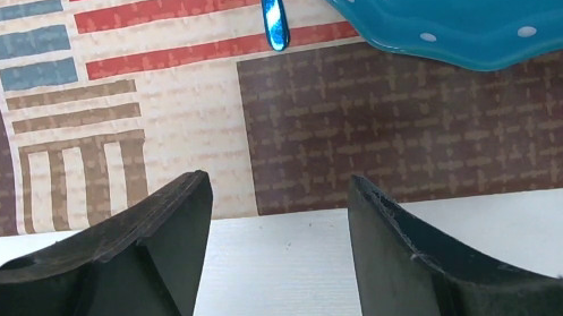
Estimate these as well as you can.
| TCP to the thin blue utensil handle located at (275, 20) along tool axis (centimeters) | 10.3 |
